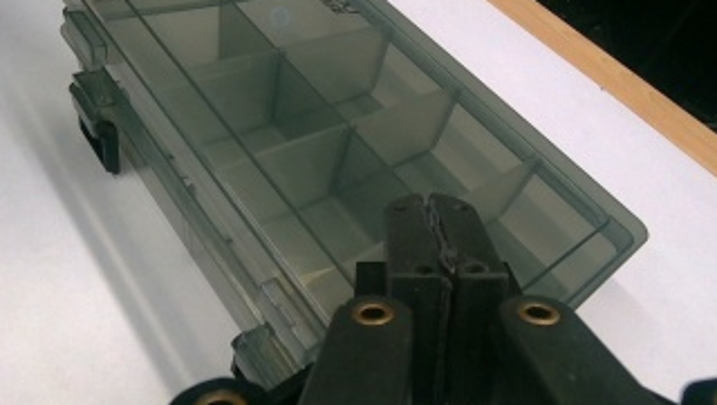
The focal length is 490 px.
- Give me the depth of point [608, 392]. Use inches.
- ~2.1 in
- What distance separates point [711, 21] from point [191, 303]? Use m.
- ~1.664 m
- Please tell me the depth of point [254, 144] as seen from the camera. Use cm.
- ~22.0 cm
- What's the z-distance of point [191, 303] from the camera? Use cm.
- ~16.9 cm
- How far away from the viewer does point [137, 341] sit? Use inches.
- ~6.2 in
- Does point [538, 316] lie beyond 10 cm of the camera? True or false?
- false
